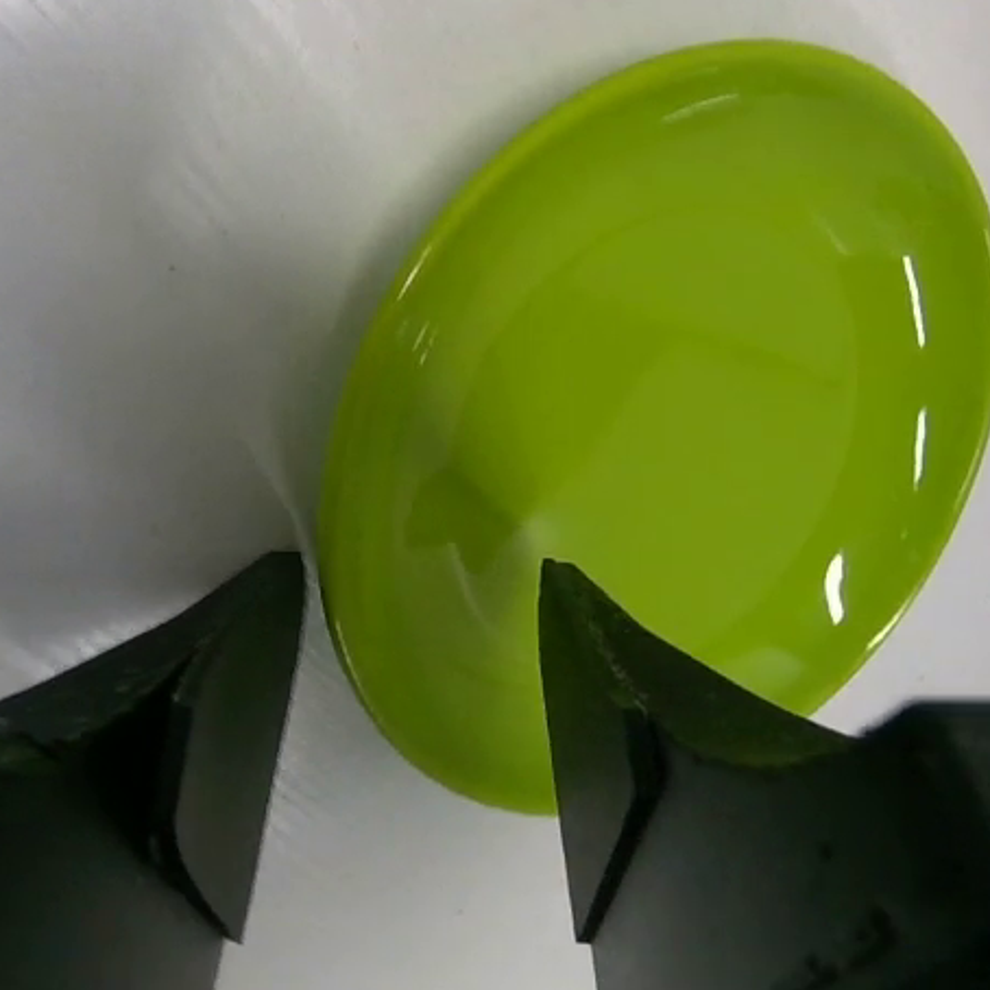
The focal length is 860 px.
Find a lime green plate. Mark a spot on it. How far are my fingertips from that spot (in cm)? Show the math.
Where the fingertips would meet: at (412, 577), depth ≈ 14.9 cm
Lime green plate: at (681, 358), depth ≈ 16.1 cm
Ahead = object depth − fingertip depth = 16.1 − 14.9 = 1.2 cm
Right of the fingertips ≈ 5.0 cm
Down from the fingertips ≈ -4.0 cm
Total distance = √(ahead² + right² + down²) = √(1.2² + 5.0² + (-4.0)²) = 6.5 cm
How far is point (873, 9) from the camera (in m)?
0.157
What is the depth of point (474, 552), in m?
0.159
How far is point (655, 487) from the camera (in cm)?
17.1
